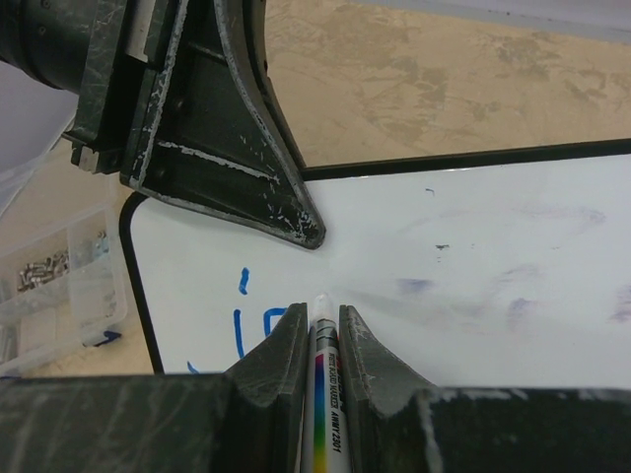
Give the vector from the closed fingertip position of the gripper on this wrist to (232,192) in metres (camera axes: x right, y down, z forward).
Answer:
(-0.039, -0.047, 0.036)

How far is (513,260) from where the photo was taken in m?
0.184

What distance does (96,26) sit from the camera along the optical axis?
5.83 inches

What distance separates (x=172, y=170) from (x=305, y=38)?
1.340 feet

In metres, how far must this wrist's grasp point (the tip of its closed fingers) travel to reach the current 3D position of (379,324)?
0.061

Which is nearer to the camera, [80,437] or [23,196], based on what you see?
[80,437]

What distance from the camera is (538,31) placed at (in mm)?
446

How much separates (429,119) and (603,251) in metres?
0.290

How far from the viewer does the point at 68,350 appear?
423 mm

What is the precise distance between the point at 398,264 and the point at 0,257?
47.9 cm

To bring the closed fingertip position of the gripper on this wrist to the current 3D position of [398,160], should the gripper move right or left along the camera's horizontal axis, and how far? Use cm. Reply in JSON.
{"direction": "right", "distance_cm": 3.2}

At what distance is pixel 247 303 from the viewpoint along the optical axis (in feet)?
0.686

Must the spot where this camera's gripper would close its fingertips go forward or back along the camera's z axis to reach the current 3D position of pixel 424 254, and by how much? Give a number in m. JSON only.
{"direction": "forward", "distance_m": 0.043}

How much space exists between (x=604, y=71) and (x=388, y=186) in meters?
0.363

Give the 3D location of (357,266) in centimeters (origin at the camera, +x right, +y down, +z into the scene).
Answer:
(1.9, 1.4, 19.6)

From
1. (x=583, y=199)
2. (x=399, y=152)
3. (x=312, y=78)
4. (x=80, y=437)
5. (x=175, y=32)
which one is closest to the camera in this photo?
(x=80, y=437)

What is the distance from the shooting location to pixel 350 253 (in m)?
0.196

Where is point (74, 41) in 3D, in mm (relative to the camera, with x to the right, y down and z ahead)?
(-88, -71, 160)

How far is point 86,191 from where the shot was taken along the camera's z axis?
51.2 centimetres

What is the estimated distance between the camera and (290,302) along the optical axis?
8.09 inches

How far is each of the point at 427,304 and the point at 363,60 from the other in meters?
0.373

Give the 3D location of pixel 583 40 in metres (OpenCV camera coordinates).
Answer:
(0.274, -0.201, 0.427)

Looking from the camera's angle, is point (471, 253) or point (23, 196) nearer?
point (471, 253)

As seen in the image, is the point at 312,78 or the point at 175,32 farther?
the point at 312,78

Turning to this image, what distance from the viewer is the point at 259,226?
186mm

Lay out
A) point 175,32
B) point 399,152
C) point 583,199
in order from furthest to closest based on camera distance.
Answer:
point 399,152 > point 583,199 > point 175,32

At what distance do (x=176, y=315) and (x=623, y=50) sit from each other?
47.9cm
